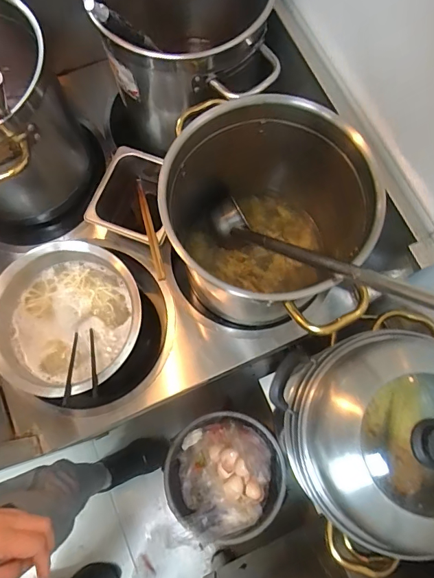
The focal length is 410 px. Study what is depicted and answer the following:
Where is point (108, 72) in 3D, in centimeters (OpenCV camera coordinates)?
(-27.6, -54.9, 103.5)

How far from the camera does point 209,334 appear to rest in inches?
32.94

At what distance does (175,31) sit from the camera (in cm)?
90.6

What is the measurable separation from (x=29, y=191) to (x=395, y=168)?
642 millimetres

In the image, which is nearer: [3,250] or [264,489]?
[3,250]

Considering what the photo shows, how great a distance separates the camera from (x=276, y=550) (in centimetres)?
101.4

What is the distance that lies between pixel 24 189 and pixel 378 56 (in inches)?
45.32

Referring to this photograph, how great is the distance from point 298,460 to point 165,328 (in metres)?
0.38

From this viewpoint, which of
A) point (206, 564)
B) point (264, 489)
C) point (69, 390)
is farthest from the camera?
point (206, 564)

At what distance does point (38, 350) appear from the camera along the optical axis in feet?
2.43

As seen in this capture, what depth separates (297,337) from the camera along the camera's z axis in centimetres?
80.6

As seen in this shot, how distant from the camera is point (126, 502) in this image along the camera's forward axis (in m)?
1.19

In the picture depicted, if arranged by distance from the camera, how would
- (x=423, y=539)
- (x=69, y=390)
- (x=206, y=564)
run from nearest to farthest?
(x=423, y=539) → (x=69, y=390) → (x=206, y=564)

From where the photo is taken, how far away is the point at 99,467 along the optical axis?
1075mm

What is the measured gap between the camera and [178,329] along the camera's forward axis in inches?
33.32

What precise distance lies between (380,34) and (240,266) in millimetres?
938

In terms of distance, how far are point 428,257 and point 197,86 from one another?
1.506 ft

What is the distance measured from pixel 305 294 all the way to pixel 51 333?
48.2cm

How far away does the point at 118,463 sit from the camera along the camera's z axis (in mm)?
1142

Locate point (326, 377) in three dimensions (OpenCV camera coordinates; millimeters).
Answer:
(159, 128, 592)

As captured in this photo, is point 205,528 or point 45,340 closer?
point 45,340

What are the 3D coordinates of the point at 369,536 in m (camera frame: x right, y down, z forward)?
(0.201, 0.325, 0.536)
